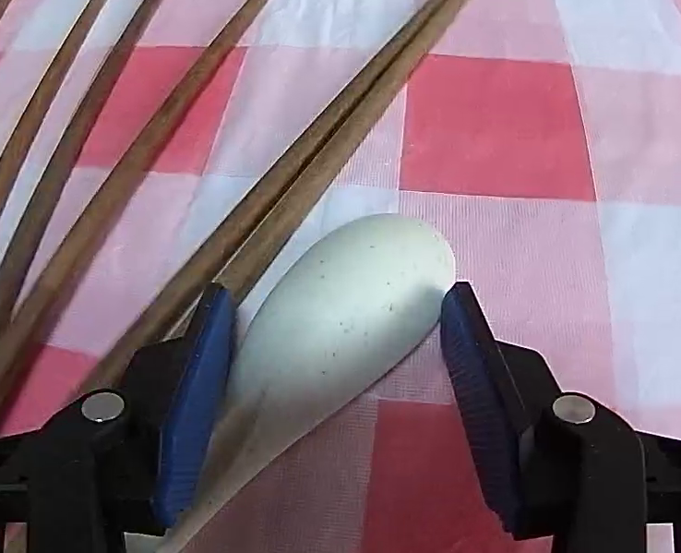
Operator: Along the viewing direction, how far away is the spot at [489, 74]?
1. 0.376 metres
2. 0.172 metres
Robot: 2.
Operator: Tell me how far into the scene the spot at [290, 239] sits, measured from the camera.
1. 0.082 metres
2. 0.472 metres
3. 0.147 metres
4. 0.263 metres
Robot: 3.
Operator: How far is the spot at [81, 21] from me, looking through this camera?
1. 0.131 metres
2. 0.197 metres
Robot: 2.
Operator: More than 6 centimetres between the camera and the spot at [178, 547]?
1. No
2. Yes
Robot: 2.
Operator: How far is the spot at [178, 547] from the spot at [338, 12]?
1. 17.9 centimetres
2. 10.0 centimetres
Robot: 1.
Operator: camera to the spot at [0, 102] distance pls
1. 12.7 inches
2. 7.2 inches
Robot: 2.
